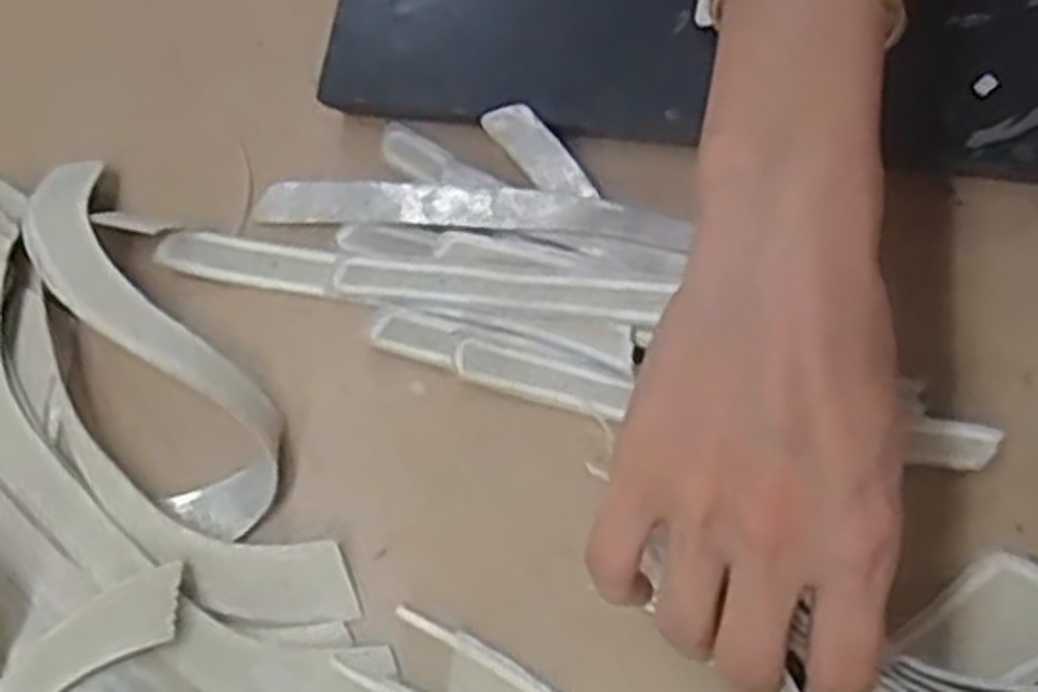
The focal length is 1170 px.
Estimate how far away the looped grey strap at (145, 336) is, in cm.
44.3
